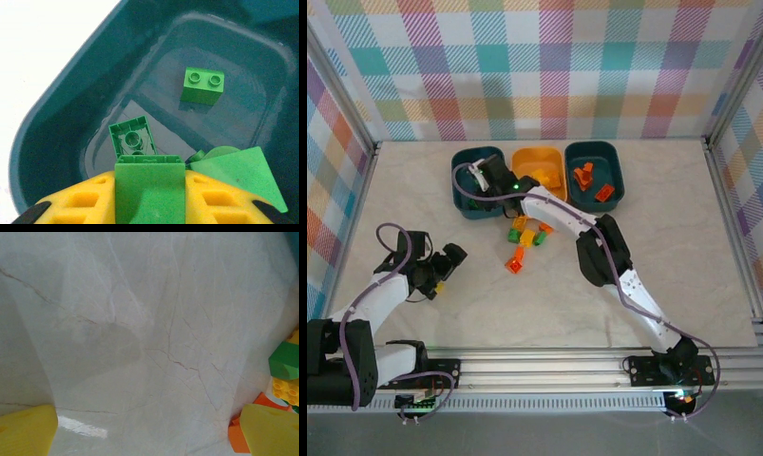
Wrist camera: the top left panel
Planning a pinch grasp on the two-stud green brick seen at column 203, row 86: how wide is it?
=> about 3.1 centimeters
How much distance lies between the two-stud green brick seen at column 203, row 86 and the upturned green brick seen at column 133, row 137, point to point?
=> about 7.0 centimeters
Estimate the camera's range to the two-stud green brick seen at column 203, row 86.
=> about 14.7 centimeters
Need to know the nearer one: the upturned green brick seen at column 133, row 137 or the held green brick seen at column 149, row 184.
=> the held green brick
